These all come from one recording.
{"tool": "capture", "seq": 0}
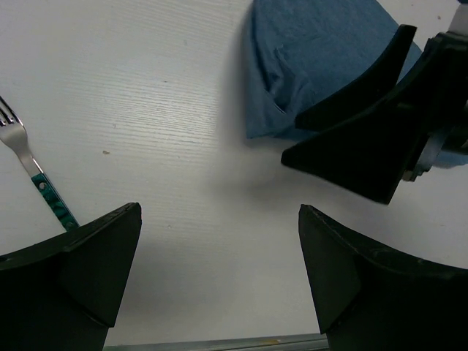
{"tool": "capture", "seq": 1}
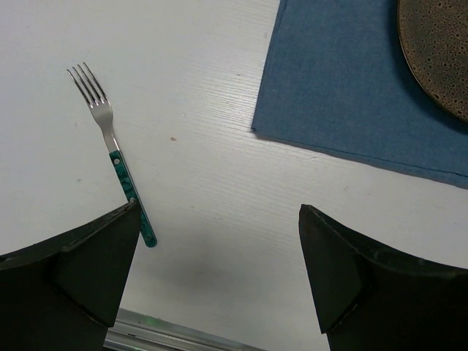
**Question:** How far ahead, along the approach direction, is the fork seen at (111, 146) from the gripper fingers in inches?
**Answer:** 6.1 inches

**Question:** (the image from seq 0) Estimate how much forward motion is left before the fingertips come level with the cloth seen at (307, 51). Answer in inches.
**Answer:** 11.1 inches

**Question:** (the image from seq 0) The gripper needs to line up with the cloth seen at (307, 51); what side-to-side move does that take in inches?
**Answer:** 4.2 inches to the right

